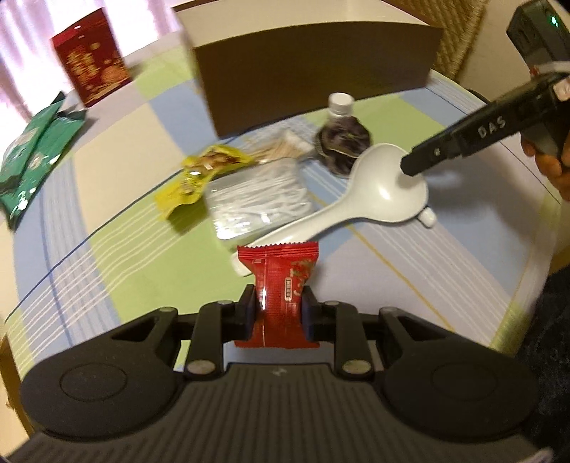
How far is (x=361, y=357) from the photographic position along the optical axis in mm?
64

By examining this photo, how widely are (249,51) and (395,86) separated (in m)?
0.228

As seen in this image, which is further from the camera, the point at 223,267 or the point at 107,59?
the point at 107,59

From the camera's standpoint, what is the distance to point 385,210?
231 millimetres

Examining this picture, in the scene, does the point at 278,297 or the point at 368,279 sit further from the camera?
the point at 368,279

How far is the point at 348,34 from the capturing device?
0.227 meters

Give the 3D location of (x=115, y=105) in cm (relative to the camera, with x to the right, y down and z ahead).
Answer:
(-28.1, -20.8, 35.5)

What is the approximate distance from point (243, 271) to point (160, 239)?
91 millimetres

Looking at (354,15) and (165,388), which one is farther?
(354,15)

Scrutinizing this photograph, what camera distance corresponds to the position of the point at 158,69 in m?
0.397

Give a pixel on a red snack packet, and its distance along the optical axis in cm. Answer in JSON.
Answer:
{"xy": [281, 285], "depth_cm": 14.1}

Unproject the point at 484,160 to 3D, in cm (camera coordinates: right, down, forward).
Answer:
(27.6, -9.0, 27.1)

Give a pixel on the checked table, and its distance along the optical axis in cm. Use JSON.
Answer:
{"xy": [410, 285], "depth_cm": 20.7}

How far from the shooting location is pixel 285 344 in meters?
0.131

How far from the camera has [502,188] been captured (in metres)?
0.249

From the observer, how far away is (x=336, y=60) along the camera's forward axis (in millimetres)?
255

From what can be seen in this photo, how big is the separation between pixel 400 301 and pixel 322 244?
0.280 feet

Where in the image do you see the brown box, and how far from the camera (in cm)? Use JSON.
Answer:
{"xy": [314, 71], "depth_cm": 26.1}

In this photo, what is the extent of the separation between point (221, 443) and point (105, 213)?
29.6 centimetres

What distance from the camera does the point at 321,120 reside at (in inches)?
12.13
